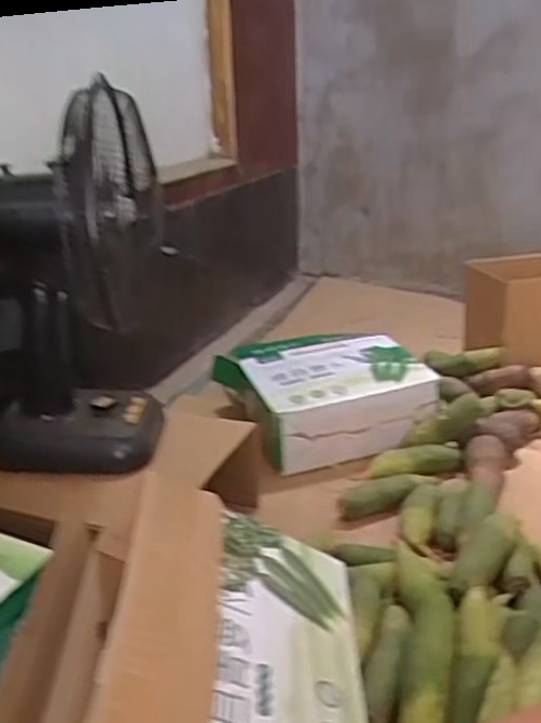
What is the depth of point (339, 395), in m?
1.489
